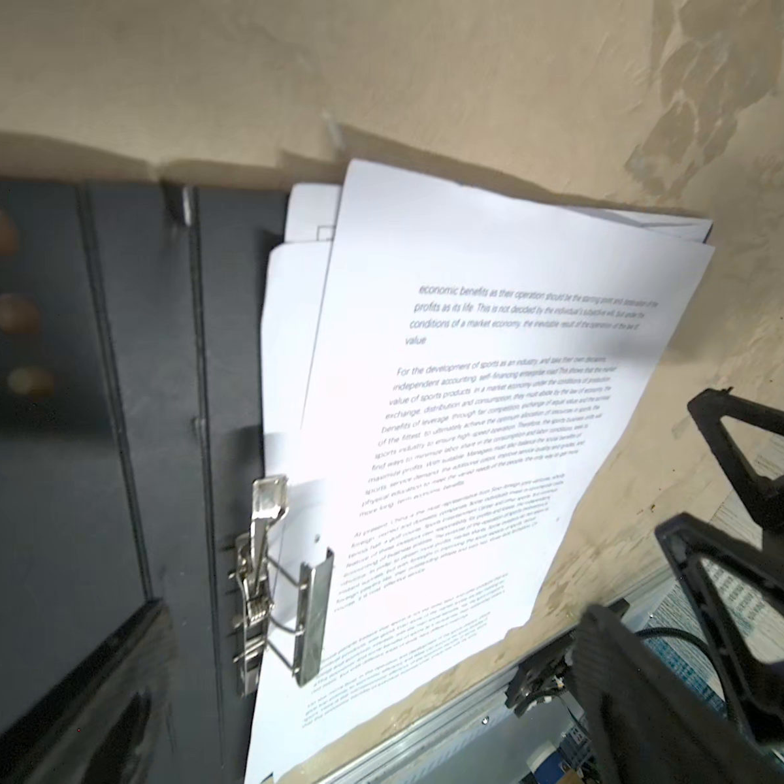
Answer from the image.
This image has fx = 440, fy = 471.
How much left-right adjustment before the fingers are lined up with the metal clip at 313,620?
0.026m to the left

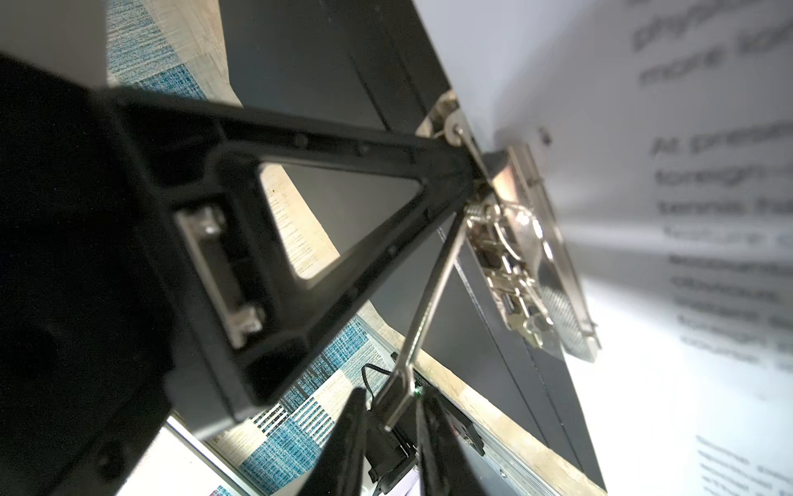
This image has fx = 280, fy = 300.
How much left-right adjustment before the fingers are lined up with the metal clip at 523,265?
0.045m to the right

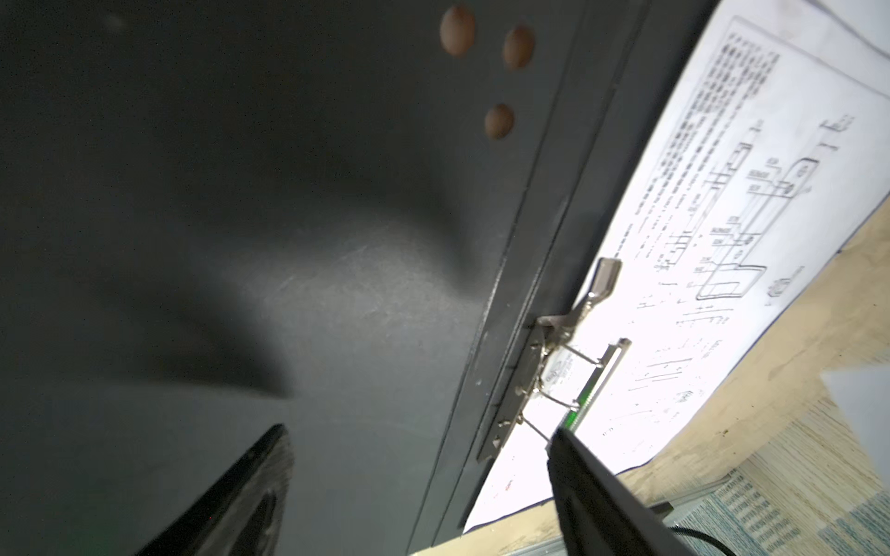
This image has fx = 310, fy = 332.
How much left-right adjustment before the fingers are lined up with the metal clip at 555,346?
0.057m to the right

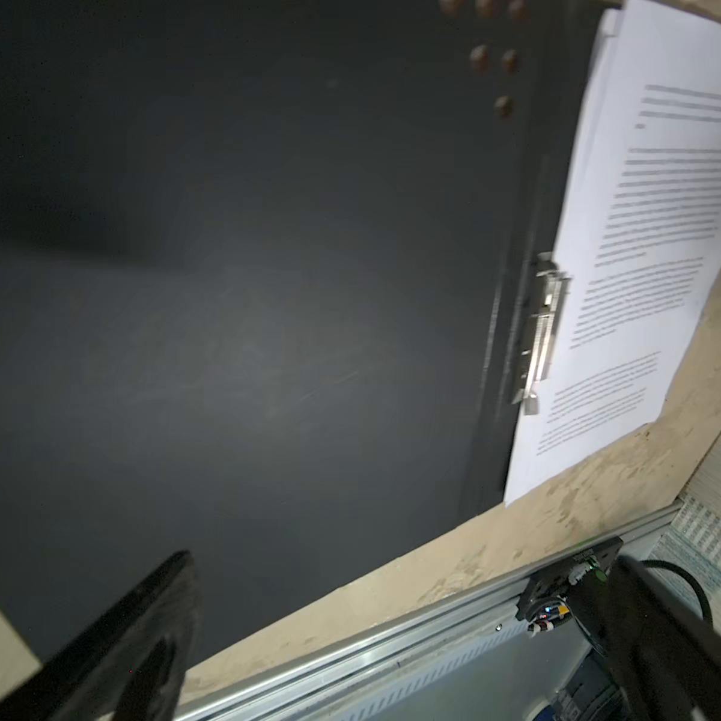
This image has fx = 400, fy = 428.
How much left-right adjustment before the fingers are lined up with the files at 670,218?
0.177m to the right

